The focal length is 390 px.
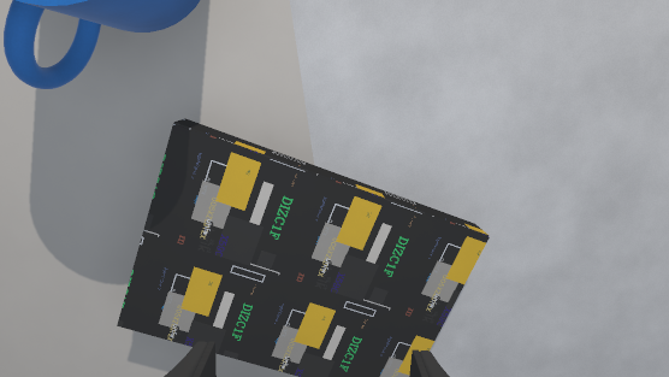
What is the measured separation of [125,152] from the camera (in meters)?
0.237

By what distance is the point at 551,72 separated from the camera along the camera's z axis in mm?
247

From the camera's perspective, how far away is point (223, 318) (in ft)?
0.816

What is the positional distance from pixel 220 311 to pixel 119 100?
0.145m

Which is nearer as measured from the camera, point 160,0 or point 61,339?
point 160,0

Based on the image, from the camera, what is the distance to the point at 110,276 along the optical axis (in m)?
0.258

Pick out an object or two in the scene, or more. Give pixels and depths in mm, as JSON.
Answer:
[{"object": "book", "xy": [294, 265], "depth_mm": 243}]

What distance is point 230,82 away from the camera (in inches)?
9.10

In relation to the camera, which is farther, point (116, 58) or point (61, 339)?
point (61, 339)

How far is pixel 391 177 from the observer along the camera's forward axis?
256mm

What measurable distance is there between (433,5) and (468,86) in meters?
0.052

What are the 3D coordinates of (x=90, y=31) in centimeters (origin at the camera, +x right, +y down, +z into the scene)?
(-12.6, -8.1, 19.6)

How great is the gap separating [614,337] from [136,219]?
36.3 centimetres

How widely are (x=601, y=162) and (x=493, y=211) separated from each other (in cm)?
7.7

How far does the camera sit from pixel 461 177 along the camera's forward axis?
10.25 inches

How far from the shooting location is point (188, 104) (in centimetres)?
23.2

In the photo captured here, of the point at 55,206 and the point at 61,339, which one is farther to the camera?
the point at 61,339

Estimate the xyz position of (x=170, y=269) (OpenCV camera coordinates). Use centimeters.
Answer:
(-10.2, 5.0, 23.6)
